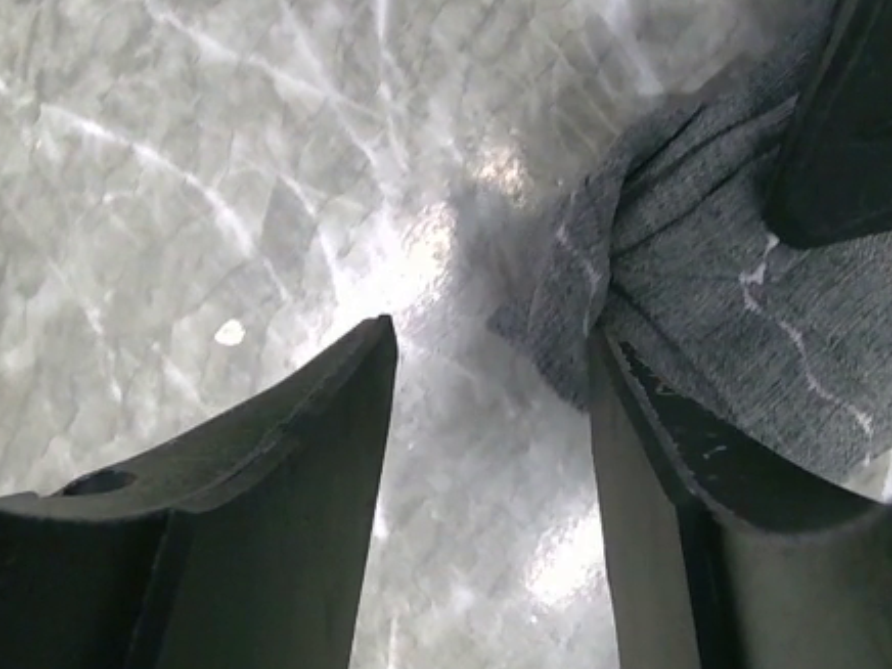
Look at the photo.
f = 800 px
- Lateral shift needed to align the end effector with the grey cloth at x=821, y=348?
Options: right 0.071 m | left 0.071 m
- right 0.071 m
- How far into the scene is the grey cloth at x=821, y=348, counting from the camera?
Options: 0.117 m | 0.173 m
- 0.173 m
